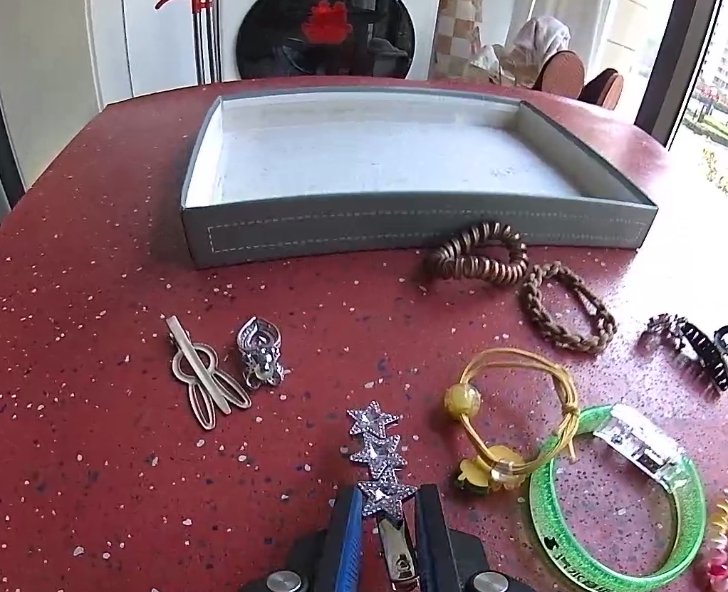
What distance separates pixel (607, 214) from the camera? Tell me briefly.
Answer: 24.3 centimeters, roughly.
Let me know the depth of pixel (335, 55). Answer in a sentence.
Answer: It's roughly 112.8 centimeters from the lens.
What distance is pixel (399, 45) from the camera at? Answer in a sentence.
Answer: The depth is 114.3 centimeters.
